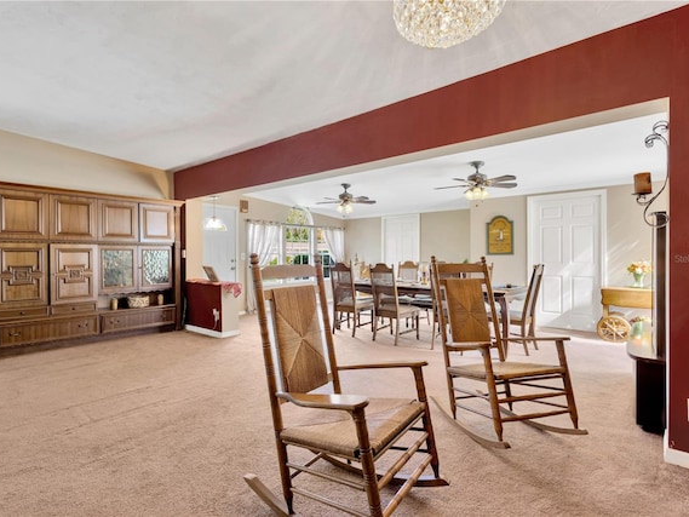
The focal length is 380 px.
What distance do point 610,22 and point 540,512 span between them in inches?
103

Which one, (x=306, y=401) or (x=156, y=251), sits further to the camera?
(x=156, y=251)

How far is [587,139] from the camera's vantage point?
13.1ft

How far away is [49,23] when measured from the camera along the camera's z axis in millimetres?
2349

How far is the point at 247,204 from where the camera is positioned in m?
7.62

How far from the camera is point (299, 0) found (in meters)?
2.10

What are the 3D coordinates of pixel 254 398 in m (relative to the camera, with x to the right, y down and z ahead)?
(-0.73, 1.13, 3.06)

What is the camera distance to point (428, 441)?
1.86 metres

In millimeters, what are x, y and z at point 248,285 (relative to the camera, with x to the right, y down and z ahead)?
(-1948, 540, 7686)

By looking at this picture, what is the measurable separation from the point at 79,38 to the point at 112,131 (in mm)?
1941

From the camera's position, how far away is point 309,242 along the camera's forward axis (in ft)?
30.3

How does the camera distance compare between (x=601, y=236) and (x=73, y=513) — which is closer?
(x=73, y=513)

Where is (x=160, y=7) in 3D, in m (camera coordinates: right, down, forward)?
(-1.07, -1.46, 2.18)

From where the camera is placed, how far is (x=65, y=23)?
2340 millimetres

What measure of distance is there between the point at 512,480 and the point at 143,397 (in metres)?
2.72

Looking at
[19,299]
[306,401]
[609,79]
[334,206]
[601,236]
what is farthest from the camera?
[334,206]

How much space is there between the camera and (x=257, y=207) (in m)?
7.92

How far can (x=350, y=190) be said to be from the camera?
7130mm

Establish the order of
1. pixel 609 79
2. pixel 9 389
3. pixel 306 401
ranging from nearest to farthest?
pixel 306 401 < pixel 609 79 < pixel 9 389

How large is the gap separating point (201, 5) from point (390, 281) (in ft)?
11.8

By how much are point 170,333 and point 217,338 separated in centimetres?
85

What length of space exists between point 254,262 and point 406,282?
423 centimetres

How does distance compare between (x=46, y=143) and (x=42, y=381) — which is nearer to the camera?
(x=42, y=381)
